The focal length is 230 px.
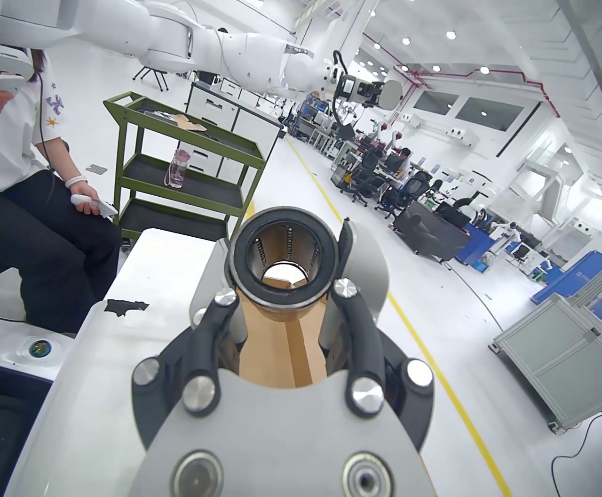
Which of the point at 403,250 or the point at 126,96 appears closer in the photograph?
the point at 126,96

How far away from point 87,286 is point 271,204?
78.51 inches

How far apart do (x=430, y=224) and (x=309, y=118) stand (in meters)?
4.38

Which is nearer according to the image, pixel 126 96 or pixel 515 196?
pixel 126 96

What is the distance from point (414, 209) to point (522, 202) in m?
3.51

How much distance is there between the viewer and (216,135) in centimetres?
126.8

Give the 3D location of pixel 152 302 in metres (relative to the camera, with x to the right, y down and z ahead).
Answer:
(-0.333, 0.148, 0.517)

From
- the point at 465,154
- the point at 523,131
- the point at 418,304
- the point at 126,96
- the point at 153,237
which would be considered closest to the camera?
the point at 153,237

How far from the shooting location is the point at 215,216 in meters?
1.87

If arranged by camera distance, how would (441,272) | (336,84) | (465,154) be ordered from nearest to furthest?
(336,84) < (441,272) < (465,154)

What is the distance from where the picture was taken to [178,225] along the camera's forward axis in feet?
4.73

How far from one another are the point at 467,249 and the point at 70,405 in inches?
188.83

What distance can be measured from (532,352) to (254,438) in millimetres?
2955

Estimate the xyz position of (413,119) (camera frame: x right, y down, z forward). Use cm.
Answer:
(338.2, -340.0, 623.4)

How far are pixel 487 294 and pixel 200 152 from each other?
4.37 metres

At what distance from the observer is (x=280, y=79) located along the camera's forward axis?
50.9cm

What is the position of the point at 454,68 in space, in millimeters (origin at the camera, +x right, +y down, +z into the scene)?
(3952, -4229, 5198)

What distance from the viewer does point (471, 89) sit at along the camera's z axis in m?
5.34

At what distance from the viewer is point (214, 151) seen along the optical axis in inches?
41.46

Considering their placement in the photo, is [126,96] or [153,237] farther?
[126,96]

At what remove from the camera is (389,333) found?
1.71 metres

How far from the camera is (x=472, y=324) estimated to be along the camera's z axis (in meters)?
2.41

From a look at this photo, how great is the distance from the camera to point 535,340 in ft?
5.99
